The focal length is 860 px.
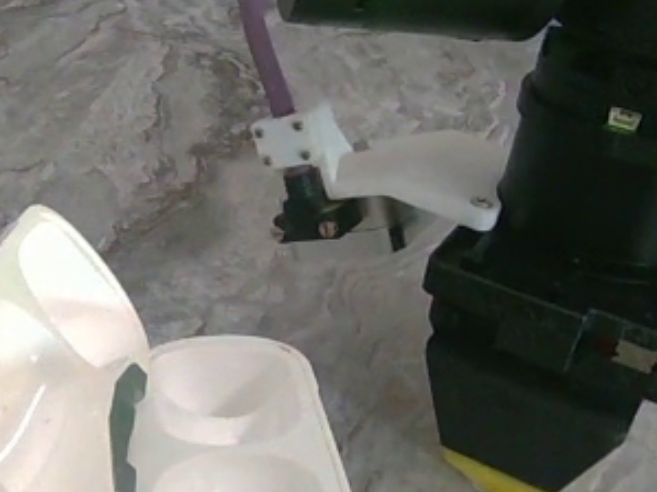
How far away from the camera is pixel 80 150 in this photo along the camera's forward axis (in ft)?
1.366

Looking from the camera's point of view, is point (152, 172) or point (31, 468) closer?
point (31, 468)

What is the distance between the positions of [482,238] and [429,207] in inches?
0.66

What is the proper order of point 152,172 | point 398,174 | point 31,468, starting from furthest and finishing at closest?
point 152,172, point 398,174, point 31,468

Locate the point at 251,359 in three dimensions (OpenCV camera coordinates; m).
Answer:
(-0.008, 0.011, 0.084)

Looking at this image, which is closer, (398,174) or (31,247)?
(31,247)

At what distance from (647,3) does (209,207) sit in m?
0.242

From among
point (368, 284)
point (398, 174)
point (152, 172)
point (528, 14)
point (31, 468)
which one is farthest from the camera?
point (152, 172)

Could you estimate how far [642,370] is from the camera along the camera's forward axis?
0.208m

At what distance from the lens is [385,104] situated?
504 mm

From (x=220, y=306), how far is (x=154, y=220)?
6.0 cm

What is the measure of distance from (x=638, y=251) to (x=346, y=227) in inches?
3.05

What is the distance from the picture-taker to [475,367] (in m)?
0.223

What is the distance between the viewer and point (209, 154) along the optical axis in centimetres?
43.3

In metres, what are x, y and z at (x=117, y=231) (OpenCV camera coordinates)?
(-0.093, -0.006, 0.374)

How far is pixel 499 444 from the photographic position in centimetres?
23.8

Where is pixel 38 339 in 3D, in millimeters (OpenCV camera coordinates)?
(-24, 8, 70)

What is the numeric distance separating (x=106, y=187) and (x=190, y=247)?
0.182ft

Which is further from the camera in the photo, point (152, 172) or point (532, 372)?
point (152, 172)

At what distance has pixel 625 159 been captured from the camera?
0.206 meters

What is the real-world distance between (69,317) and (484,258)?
0.508 ft

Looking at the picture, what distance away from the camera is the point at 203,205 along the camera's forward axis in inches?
15.75

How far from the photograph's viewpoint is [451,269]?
0.217 m
